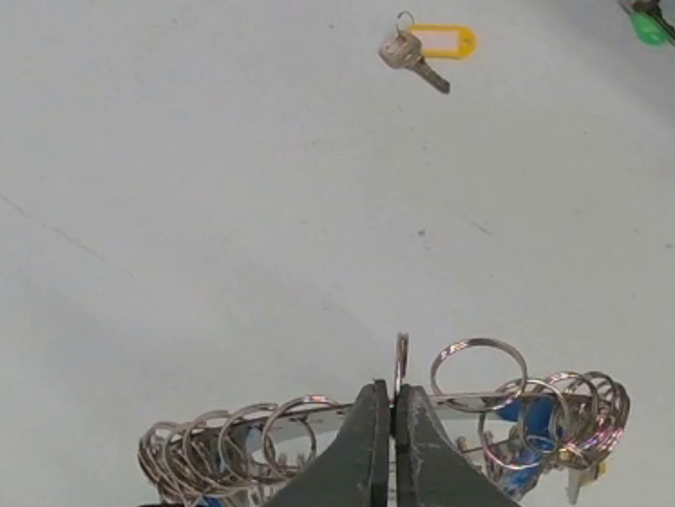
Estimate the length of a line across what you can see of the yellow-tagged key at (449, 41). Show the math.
True size ≈ 3.6 cm
Endpoints: (422, 41), (476, 41)
Apparent size = 476 − 422 = 54 px
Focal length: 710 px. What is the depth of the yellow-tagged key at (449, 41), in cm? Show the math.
Depth = focal length × true size ÷ apparent size = 710 × 3.6 ÷ 54 = 47.3 cm
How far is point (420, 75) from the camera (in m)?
0.449
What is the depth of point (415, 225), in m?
0.411
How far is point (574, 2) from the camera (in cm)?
47.9
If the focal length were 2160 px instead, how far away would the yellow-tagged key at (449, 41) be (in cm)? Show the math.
Depth = focal length × true size ÷ apparent size = 2160 × 3.6 ÷ 54 = 144.0 cm
